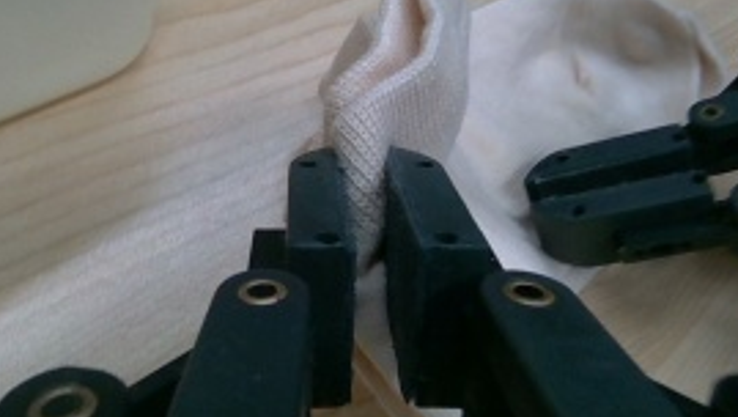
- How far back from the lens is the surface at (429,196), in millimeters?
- 92 mm.
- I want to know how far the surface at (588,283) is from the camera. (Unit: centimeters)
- 17.6 cm.
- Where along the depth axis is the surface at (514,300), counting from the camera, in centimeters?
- 7.3 cm.
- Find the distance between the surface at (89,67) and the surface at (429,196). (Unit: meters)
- 0.098 m.
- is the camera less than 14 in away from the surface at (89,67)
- Yes.
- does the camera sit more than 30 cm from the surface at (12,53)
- No.
